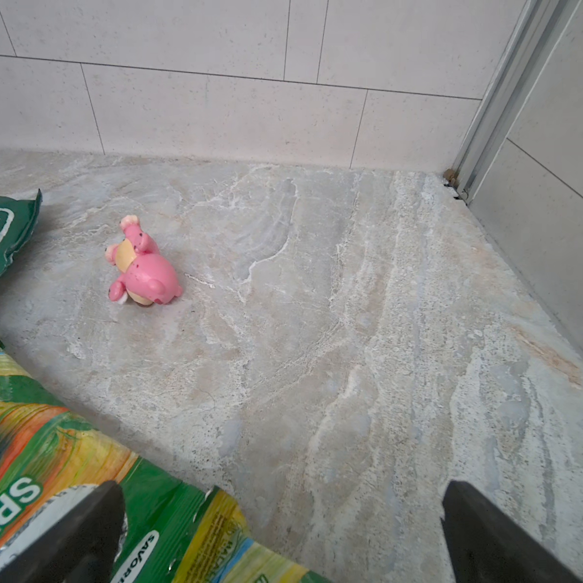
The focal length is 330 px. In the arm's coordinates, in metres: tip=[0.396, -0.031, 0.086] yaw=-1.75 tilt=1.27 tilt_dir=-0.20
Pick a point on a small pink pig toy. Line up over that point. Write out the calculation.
Small pink pig toy: at (147, 280)
Spot straight below the gripper: (272, 555)
Error right in the picture: about -0.088 m
Error up in the picture: about 0.129 m
Picture right, in the arm's axes = (cos(yaw), sin(yaw)) = (cos(-1.75), sin(-1.75)) = (-0.178, -0.984)
Picture up, in the arm's axes = (-sin(yaw), cos(yaw)) = (0.984, -0.178)
Move = error right * picture right + error up * picture up = -0.088 * (-0.178, -0.984) + 0.129 * (0.984, -0.178) = (0.143, 0.064) m
Target = tip + move = (0.396, -0.031) + (0.143, 0.064) = (0.539, 0.033) m
Length of the move = sqrt(0.143^2 + 0.064^2) = 0.157 m
Lined up to begin with (within 0.02 m)? 0.157 >= 0.02, so no
